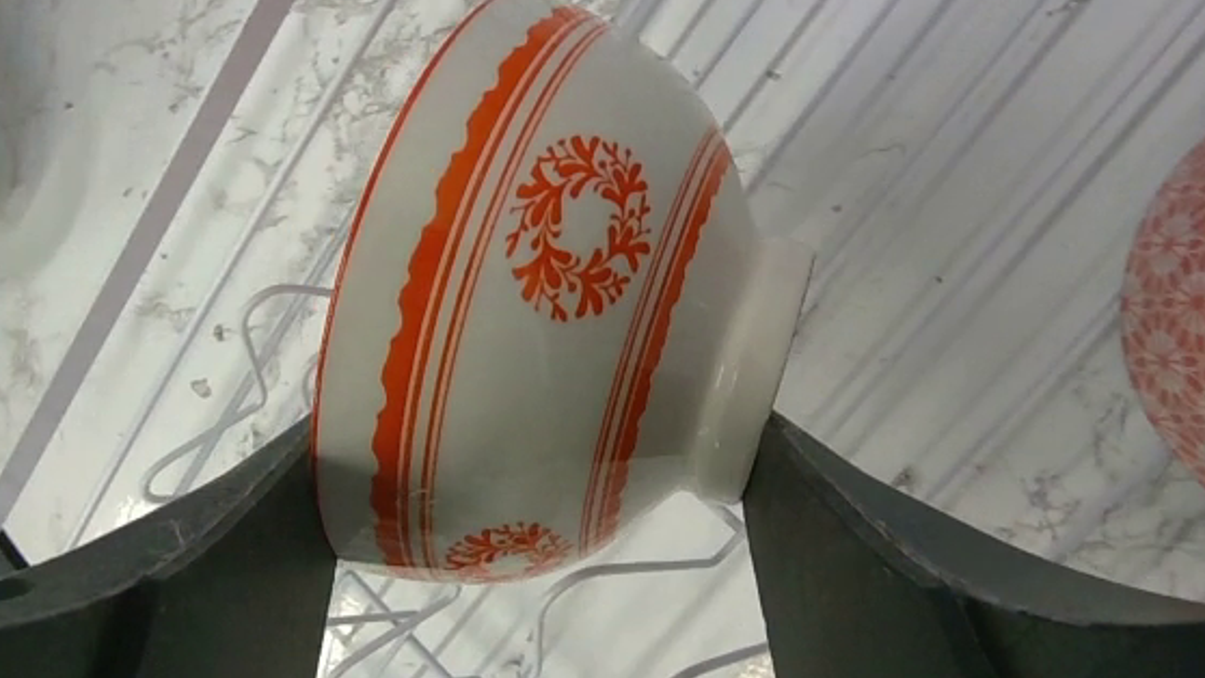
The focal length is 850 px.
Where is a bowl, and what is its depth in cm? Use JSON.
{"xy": [566, 309], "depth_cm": 11.5}
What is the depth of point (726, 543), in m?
0.268
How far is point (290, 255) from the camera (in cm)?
33.2
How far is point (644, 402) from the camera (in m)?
0.122
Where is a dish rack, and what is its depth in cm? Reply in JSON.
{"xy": [955, 18], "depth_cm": 23.9}
